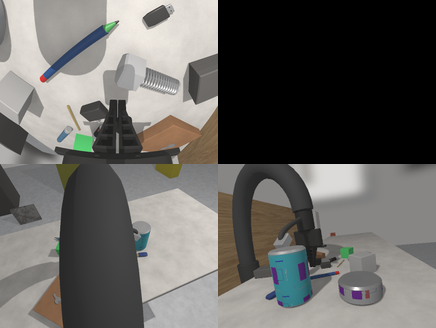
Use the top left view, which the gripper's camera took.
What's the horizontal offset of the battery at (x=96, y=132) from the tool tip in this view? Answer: Best guess: 4.3 centimetres to the left.
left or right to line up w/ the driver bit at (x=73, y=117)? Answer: Going by the photo, left.
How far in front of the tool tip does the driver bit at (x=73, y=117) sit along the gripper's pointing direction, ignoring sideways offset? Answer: About 1.1 centimetres along the axis.
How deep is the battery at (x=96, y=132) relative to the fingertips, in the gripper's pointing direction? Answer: 0.6 centimetres.
